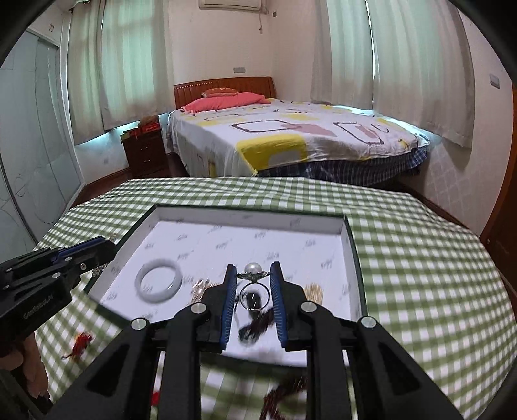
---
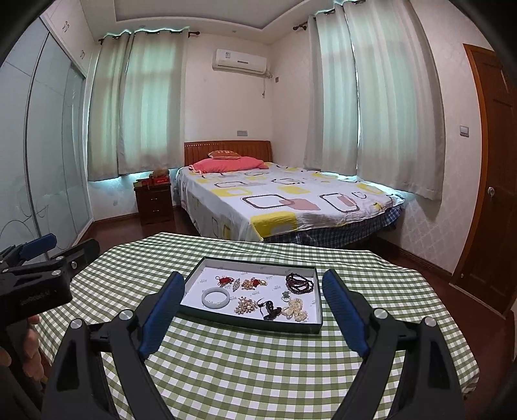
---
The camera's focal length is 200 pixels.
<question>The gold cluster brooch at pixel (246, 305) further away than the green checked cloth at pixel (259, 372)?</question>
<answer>Yes</answer>
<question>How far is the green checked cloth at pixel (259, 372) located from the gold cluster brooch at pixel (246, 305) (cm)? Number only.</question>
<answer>16.6</answer>
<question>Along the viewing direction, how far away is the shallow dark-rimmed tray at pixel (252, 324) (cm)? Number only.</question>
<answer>35.9</answer>
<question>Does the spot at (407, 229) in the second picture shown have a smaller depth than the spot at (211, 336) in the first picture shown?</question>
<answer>No</answer>
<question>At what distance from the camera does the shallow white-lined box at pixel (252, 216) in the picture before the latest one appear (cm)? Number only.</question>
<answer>30.4</answer>
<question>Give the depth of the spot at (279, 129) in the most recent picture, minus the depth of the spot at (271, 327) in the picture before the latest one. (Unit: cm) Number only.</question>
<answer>255.8</answer>
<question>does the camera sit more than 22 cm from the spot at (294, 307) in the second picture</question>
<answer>Yes</answer>
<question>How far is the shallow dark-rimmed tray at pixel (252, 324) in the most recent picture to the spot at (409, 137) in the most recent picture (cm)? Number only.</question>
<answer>170.0</answer>
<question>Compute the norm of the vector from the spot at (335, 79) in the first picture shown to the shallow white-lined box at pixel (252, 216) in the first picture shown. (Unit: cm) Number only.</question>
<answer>182.5</answer>
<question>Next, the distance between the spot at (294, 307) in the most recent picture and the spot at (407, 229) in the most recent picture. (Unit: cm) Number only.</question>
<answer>156.5</answer>
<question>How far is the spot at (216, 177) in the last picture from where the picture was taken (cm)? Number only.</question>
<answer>185.4</answer>
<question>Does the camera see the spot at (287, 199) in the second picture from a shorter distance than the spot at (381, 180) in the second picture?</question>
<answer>Yes</answer>
